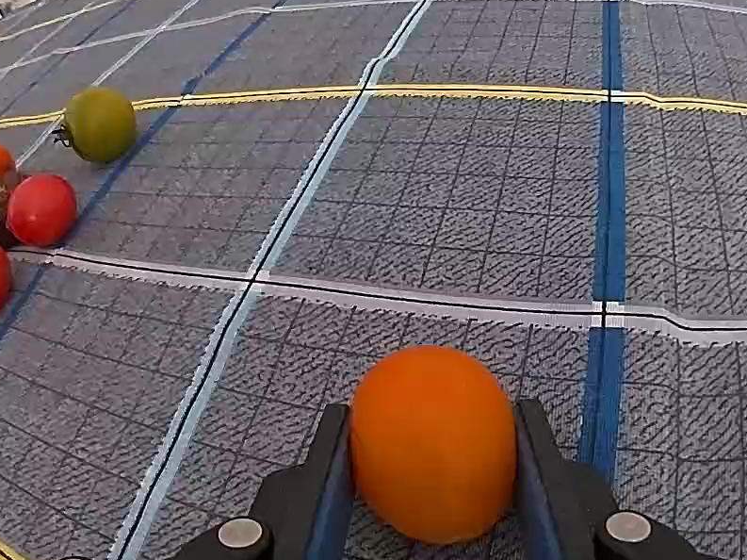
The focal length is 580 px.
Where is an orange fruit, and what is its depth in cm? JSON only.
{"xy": [433, 444], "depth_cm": 9.9}
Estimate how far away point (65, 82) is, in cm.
34.0
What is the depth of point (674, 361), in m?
0.133
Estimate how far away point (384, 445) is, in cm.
10.1
